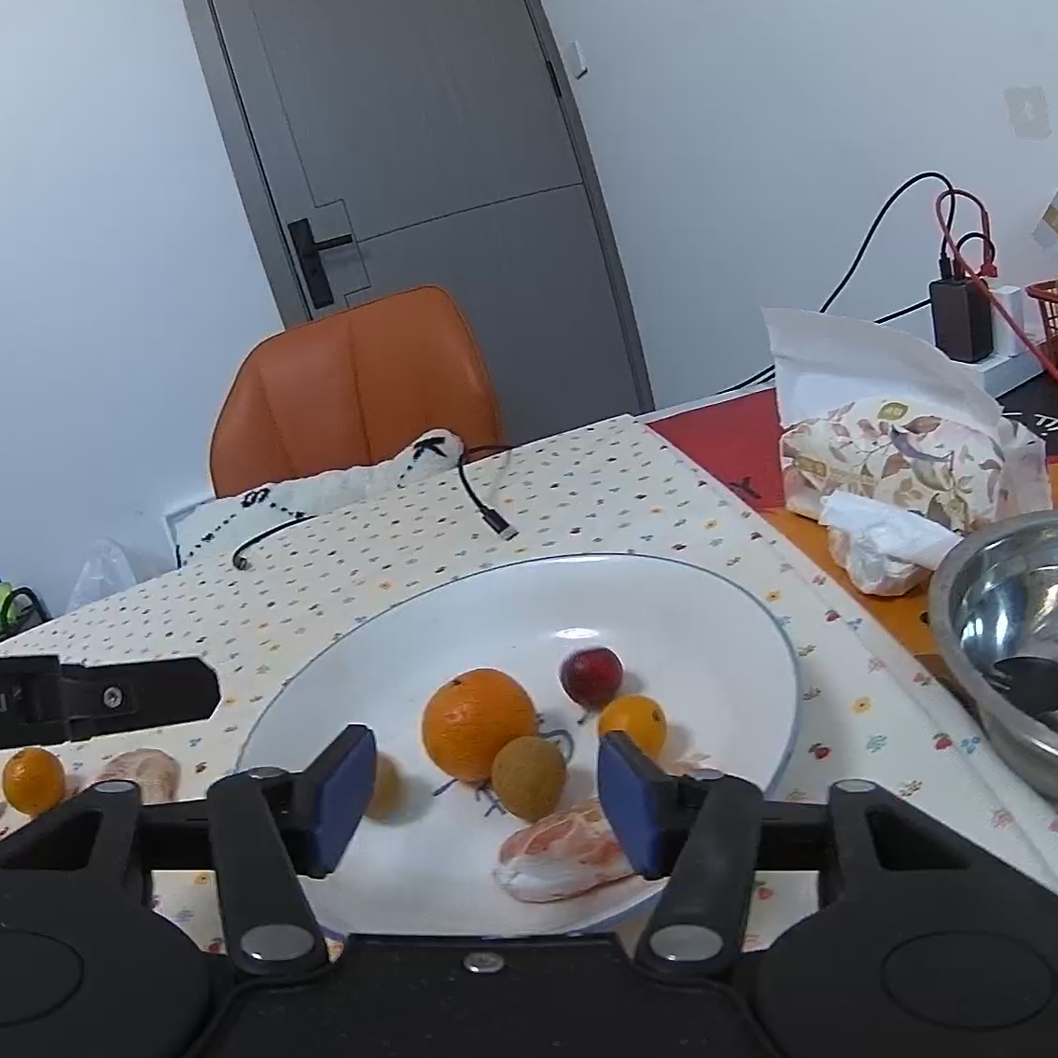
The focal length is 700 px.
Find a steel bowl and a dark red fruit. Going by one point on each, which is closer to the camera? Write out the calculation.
Steel bowl: pixel (1010, 593), depth ≈ 20.8 cm
Dark red fruit: pixel (591, 677), depth ≈ 26.1 cm
Depths: 20.8 < 26.1
Closer: steel bowl
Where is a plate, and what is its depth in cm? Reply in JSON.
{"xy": [694, 639], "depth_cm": 26.6}
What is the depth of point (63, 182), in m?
1.372
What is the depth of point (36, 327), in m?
1.512
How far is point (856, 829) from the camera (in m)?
0.073
